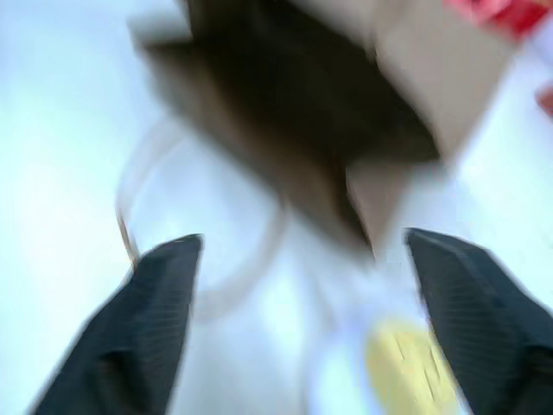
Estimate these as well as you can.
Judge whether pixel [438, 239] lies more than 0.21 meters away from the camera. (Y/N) N
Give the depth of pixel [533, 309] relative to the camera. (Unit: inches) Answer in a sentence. Pixel [533, 309] is at a depth of 2.4 inches.
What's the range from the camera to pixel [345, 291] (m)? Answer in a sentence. From where the picture was taken, pixel [345, 291] is about 0.186 meters away.
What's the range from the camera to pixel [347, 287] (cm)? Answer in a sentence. Pixel [347, 287] lies at roughly 18.7 centimeters from the camera.
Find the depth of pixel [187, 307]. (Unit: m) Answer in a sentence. Seen from the camera, pixel [187, 307] lies at a depth of 0.088 meters.
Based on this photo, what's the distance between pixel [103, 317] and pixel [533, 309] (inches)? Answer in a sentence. The distance of pixel [103, 317] from pixel [533, 309] is about 3.1 inches.
